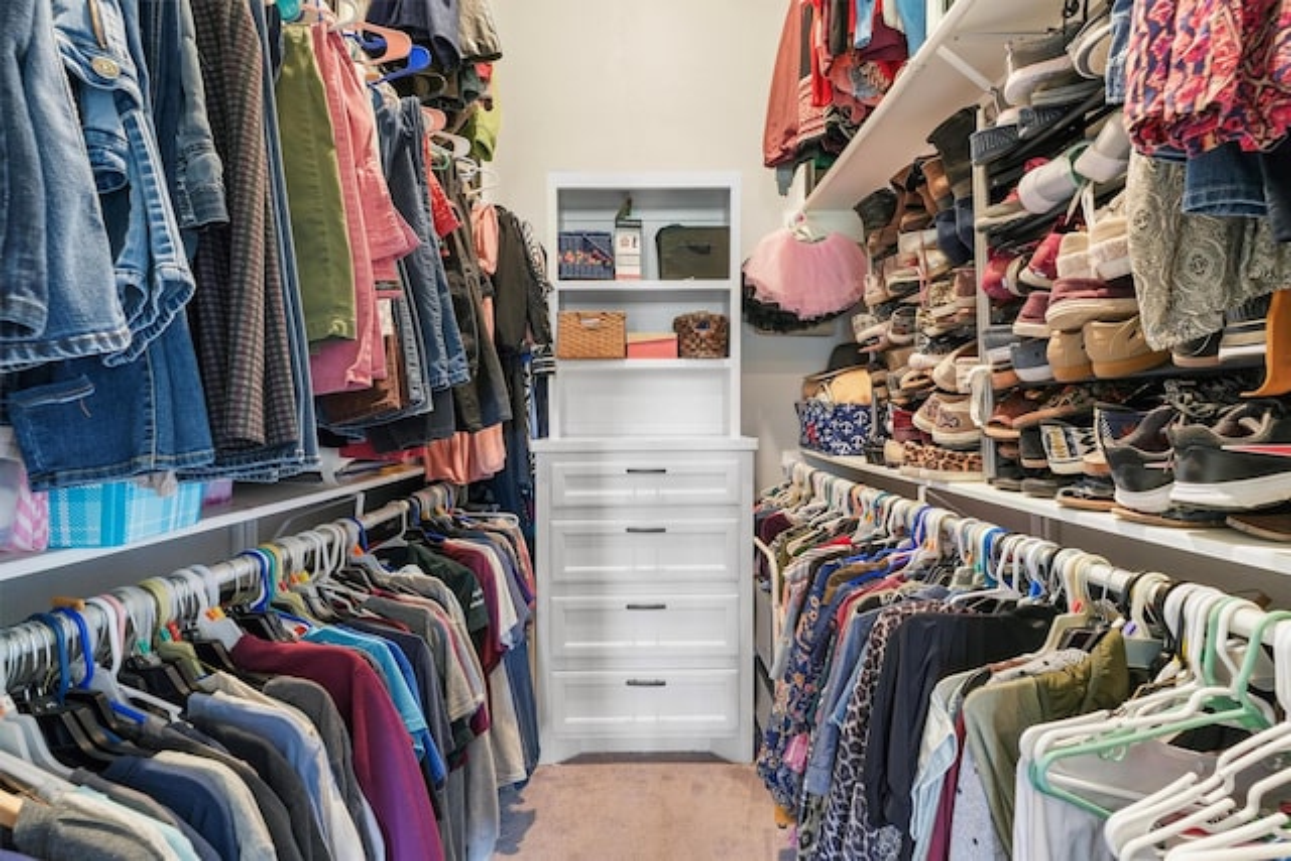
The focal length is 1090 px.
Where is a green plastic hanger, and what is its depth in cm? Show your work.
Position in the image: (1170, 720)
Edge pixels: (1039, 789), (1287, 616)
Size in pixels = √((1287 − 1039)² + (789 − 616)²) = 302 px
True size ≈ 35.4 cm
Depth = focal length × true size / size in pixels = 1090 × 35.4 / 302 = 127.8 cm
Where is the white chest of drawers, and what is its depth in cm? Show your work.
Position in the image: (644, 595)
Edge pixels: (640, 442), (644, 749)
Size in pixels = √((644 − 640)² + (749 − 442)²) = 307 px
True size ≈ 94.9 cm
Depth = focal length × true size / size in pixels = 1090 × 94.9 / 307 = 336.9 cm
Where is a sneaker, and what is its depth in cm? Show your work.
Position in the image: (1140, 458)
Edge pixels: (1130, 412), (1148, 513)
Size in pixels = √((1148 − 1130)² + (513 − 412)²) = 103 px
True size ≈ 14.1 cm
Depth = focal length × true size / size in pixels = 1090 × 14.1 / 103 = 149.2 cm
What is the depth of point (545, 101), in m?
3.975
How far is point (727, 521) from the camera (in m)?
3.370
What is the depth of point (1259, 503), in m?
1.314
